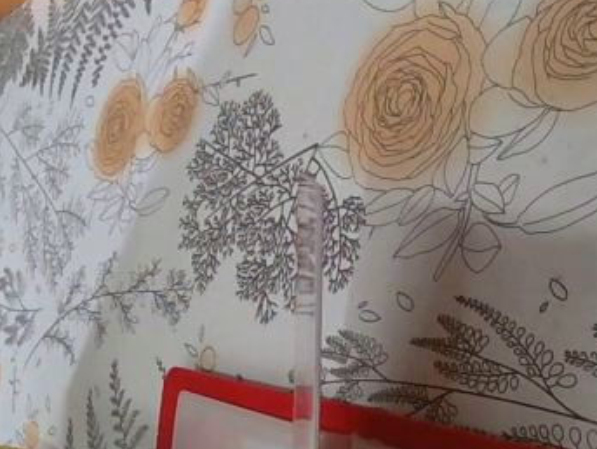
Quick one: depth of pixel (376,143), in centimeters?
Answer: Pixel (376,143) sits about 16.0 centimeters away.
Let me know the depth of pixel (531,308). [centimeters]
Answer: 12.1 centimeters.
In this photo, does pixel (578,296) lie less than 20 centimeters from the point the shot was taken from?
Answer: yep
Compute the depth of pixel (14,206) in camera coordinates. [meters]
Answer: I'd estimate 0.345 meters.
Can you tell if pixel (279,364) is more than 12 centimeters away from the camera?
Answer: yep
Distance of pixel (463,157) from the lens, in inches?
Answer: Approximately 5.5 inches.
